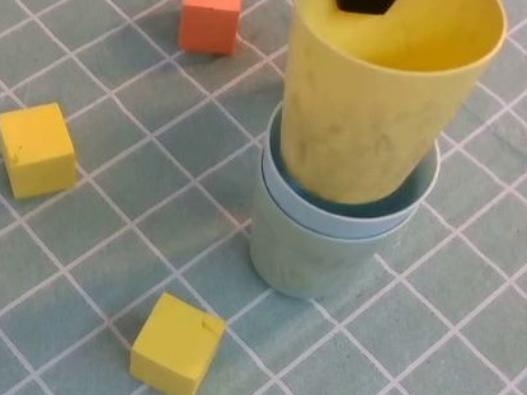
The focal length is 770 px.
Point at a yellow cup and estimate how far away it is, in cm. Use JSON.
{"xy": [376, 84], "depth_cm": 26.5}
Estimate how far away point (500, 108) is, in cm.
49.2
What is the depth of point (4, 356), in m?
0.401
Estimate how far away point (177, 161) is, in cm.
46.0
